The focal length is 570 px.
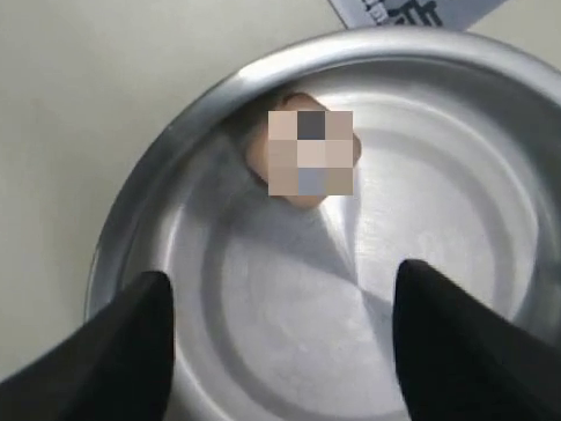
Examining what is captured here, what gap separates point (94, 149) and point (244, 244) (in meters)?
0.06

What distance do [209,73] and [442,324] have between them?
131 millimetres

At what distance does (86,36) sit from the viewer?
0.19m

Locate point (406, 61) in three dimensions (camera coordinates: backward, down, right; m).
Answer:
(-0.171, -0.045, 0.038)

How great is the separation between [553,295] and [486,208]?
0.04 m

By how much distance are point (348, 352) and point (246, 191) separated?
0.07 metres

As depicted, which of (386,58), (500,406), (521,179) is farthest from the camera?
(521,179)

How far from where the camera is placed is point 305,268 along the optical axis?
0.687 ft

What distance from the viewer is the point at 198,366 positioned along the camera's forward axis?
210 millimetres

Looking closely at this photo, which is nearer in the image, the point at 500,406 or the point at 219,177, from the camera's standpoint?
the point at 500,406

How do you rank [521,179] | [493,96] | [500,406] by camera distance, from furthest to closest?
[521,179], [493,96], [500,406]

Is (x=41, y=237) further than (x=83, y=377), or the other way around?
(x=41, y=237)

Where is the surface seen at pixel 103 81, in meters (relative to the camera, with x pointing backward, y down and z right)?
(-0.190, -0.044, -0.060)

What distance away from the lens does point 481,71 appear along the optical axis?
0.17 m

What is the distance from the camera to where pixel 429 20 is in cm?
20.0

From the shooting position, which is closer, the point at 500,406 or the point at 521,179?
the point at 500,406

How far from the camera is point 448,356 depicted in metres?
0.09

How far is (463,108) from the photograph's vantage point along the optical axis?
19.9cm

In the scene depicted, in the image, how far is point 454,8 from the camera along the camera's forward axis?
200mm

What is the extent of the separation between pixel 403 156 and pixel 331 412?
99mm

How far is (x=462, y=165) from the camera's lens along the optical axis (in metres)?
0.21

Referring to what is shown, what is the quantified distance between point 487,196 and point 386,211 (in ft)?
0.12

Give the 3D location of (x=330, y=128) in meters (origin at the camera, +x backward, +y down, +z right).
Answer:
(-0.174, -0.025, 0.015)
